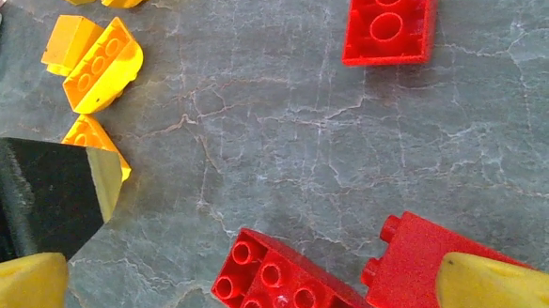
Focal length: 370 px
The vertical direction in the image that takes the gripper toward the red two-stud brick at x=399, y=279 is down.
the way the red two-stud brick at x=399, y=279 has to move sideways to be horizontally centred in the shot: left.
